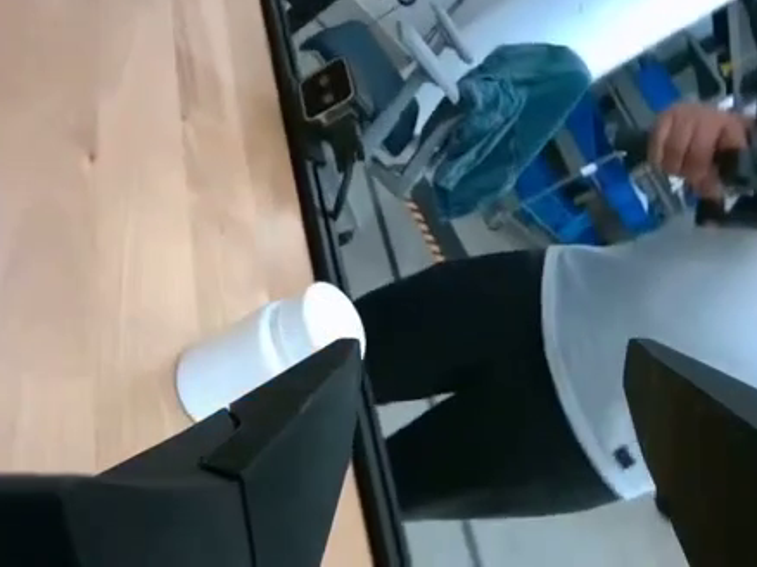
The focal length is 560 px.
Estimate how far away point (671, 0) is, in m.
2.406
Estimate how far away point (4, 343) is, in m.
0.183
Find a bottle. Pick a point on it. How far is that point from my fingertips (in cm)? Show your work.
Where the fingertips would meet: pixel (478, 360), depth ≈ 11.0 cm
Bottle: pixel (270, 351), depth ≈ 21.5 cm
Forward = object depth − fingertip depth = 21.5 − 11.0 = 10.5 cm
Right of the fingertips ≈ -7.0 cm
Down from the fingertips ≈ 1.5 cm
Distance = √(forward² + right² + down²) = √(10.5² + (-7.0)² + 1.5²) = 12.7 cm
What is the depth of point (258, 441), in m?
0.064
